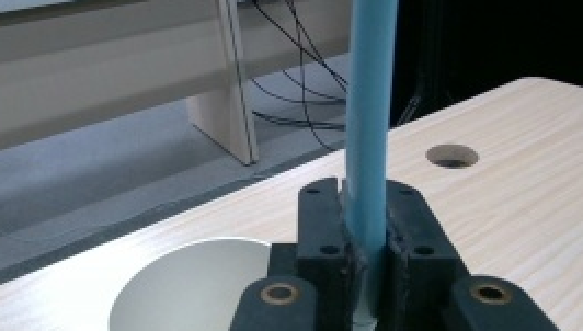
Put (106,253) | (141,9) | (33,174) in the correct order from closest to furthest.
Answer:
(106,253), (141,9), (33,174)

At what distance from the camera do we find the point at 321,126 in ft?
6.726

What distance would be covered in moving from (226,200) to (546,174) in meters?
0.282

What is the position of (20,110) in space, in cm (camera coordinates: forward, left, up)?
(139.9, 76.8, 15.5)

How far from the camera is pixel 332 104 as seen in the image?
216.3 cm

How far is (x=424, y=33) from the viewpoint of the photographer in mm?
1400

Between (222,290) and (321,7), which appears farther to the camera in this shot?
(321,7)

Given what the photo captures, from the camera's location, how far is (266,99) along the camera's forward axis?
7.246 ft

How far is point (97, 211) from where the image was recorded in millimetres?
1690

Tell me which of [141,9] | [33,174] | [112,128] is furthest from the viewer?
[112,128]

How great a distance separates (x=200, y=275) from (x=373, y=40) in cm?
16.8

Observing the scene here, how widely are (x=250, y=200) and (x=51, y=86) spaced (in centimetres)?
121.2

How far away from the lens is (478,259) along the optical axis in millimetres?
319

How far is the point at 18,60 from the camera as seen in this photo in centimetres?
133.8

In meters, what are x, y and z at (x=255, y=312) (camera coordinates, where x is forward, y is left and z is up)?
(0.067, 0.005, -0.021)

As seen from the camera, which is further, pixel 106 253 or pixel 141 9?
pixel 141 9

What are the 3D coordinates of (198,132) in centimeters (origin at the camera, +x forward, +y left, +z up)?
(218.9, 41.8, 14.8)

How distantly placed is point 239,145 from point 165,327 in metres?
1.663

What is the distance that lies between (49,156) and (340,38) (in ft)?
4.410

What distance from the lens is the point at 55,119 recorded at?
4.786 feet

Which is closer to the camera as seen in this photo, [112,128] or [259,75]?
[259,75]

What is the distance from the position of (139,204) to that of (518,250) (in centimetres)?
154.4

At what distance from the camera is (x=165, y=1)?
1.458 meters
